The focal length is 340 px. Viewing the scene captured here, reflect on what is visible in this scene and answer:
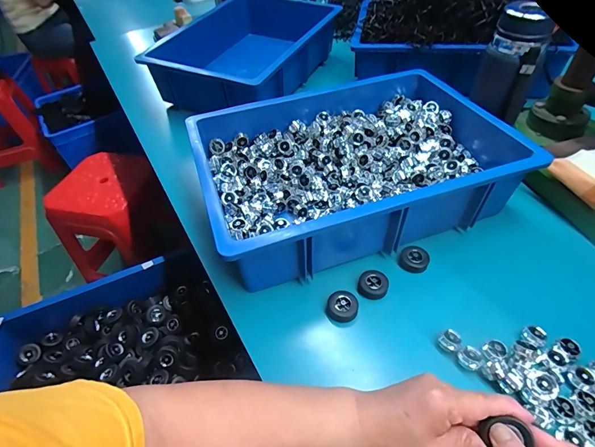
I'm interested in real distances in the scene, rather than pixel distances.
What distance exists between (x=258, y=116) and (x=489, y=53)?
0.391 m

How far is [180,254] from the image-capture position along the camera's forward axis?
0.721 m

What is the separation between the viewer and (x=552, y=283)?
495mm

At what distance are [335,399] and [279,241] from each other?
6.48 inches

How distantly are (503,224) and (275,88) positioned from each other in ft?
1.706

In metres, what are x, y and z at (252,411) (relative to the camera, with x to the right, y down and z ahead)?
(-0.040, 0.165, 0.301)

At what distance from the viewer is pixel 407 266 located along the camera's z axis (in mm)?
469

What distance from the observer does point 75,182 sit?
117.7 cm

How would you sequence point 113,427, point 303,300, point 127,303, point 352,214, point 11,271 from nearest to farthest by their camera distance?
point 113,427 → point 352,214 → point 303,300 → point 127,303 → point 11,271

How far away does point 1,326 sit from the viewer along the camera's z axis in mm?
648

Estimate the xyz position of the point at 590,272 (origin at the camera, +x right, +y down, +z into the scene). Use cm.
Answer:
(42.6, 7.1, 49.6)

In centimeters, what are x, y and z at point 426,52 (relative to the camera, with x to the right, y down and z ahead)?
(28.5, -37.9, 75.6)

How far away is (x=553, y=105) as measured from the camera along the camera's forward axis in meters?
0.611

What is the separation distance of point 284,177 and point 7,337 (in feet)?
2.031

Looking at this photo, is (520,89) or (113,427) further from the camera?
(520,89)

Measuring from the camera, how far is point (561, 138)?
0.599 m

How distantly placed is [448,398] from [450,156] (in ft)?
1.358

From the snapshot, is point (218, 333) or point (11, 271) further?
point (11, 271)

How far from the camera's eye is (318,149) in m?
0.612

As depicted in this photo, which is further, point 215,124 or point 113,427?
point 215,124

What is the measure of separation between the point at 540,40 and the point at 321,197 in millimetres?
389

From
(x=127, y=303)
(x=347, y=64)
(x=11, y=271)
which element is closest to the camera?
(x=127, y=303)

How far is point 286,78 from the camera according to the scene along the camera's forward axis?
773 millimetres
